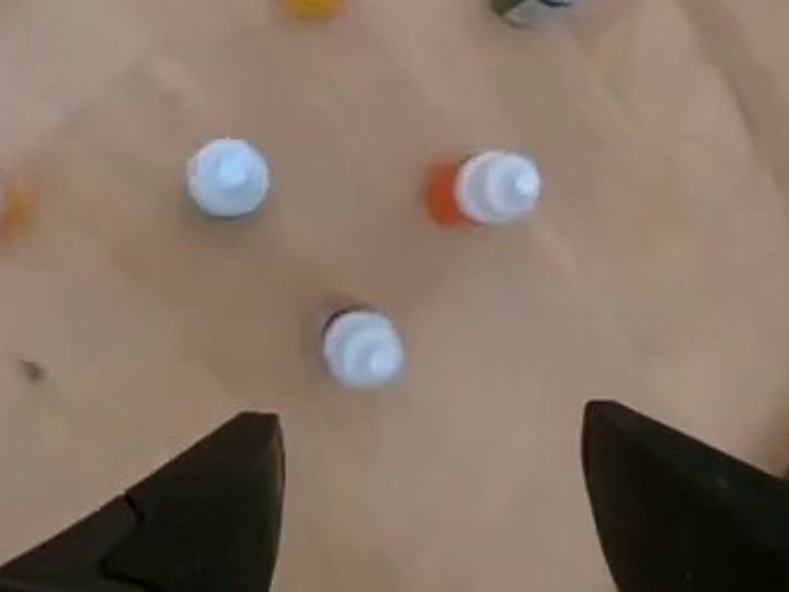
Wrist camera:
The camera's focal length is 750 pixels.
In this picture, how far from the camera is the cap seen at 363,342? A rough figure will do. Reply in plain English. The camera sees the cap seen at 363,342 at a depth of 18 cm.
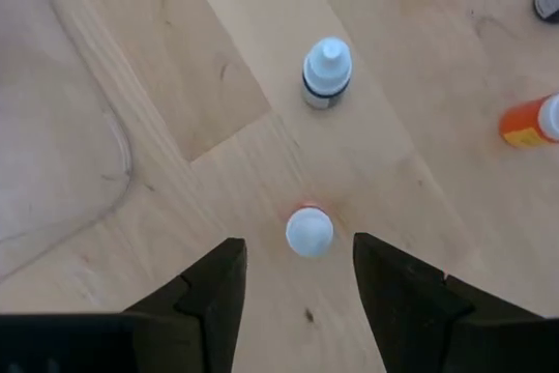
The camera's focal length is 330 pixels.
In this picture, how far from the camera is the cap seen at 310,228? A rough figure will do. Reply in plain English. The camera sees the cap seen at 310,228 at a depth of 11 cm.
